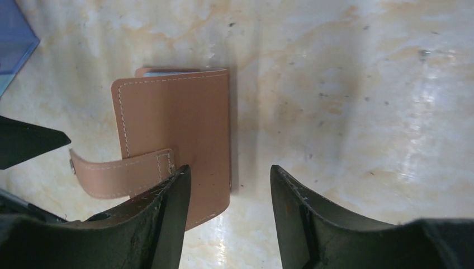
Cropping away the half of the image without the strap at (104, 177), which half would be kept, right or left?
left
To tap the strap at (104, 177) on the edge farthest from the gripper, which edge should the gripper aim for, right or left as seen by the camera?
left
